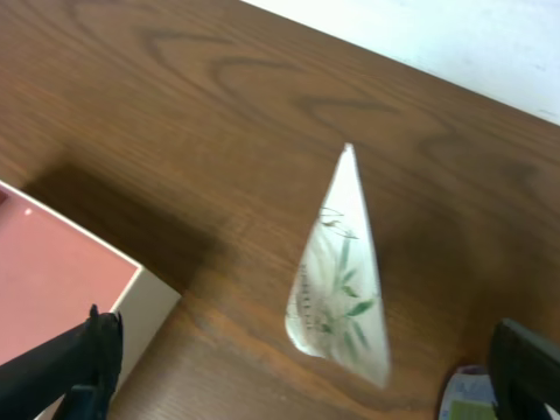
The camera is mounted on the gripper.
Operator: What depth does the camera see the spot at column 131, row 77 at?
Robot: 0.411 m
Operator: How far apart are the spot at column 141, row 200 and the spot at column 131, row 77 in real space, point to point?
Robot: 0.148 m
Operator: In the actual world, the spot at column 341, row 18 is how far from the spot at column 172, row 229?
Robot: 0.284 m
Operator: Can you tell me which is farther away, the spot at column 555, row 223 or the spot at column 341, row 18?
Robot: The spot at column 341, row 18
Operator: Along the viewing direction, how far away is the spot at column 172, row 229?
Robot: 0.342 m
